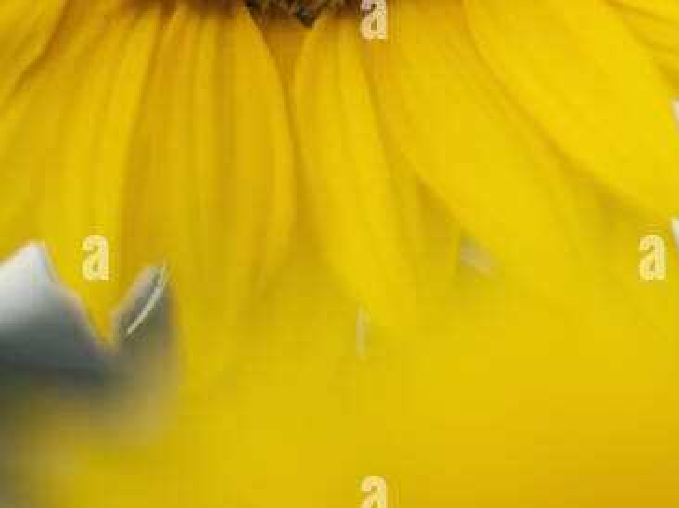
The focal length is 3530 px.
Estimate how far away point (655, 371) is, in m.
0.472
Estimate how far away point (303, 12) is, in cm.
67.2
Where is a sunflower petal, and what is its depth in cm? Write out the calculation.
Pixel: (366, 180)
Edge pixels: (316, 21), (412, 325)
Span in pixels = √((412 - 316)² + (325 - 21)²) = 319 px
Actual span ≈ 5.8 cm
Distance from the camera = focal length · actual span / span in pixels = 3530 · 5.8 / 319 = 64.2 cm
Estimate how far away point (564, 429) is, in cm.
46.7
